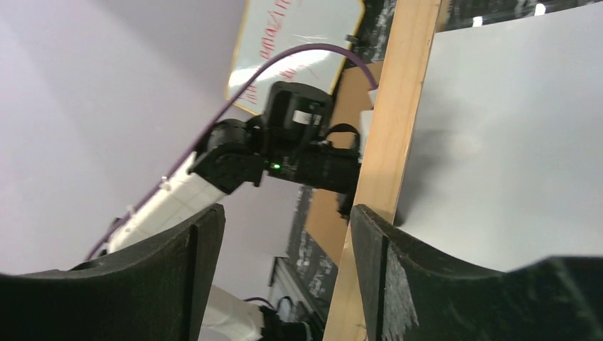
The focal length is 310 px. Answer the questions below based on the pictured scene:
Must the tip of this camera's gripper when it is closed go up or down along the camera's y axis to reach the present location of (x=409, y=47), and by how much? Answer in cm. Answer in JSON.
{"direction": "up", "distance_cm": 8.0}

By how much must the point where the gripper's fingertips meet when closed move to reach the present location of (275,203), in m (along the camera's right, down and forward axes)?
(-0.072, 0.073, 0.788)

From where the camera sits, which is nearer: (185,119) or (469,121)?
(469,121)

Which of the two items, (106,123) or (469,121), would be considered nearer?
(469,121)

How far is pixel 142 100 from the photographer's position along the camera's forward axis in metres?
0.787

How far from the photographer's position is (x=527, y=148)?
30.4 centimetres

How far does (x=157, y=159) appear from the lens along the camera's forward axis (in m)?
0.817

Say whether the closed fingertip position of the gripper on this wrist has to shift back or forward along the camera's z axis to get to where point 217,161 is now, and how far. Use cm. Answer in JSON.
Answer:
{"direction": "forward", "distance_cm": 19.8}

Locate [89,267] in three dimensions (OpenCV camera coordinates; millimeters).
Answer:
(-50, 22, 71)

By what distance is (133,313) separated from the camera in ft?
0.227

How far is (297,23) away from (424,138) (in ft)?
1.501

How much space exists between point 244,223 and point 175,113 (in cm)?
36.3

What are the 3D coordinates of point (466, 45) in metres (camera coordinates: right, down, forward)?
(0.217, -0.170, 0.403)

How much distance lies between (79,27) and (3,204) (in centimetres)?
45.0

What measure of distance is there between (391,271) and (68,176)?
895 mm

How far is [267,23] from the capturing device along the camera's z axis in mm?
747

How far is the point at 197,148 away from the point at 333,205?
364 millimetres

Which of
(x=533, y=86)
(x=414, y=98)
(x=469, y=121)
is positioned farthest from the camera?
(x=469, y=121)

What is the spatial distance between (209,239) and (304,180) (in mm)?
271

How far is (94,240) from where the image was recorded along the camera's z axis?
789mm

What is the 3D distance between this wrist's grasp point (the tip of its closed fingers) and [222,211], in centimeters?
3.1

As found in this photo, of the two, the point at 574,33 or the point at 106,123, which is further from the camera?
the point at 106,123

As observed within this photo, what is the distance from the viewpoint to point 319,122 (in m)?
0.361

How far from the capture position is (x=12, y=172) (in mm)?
711

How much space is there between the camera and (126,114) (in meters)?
0.778

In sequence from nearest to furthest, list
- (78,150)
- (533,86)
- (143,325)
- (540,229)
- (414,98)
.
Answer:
(143,325), (414,98), (540,229), (533,86), (78,150)

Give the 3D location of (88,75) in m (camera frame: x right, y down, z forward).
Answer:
(-0.517, -0.238, 0.739)
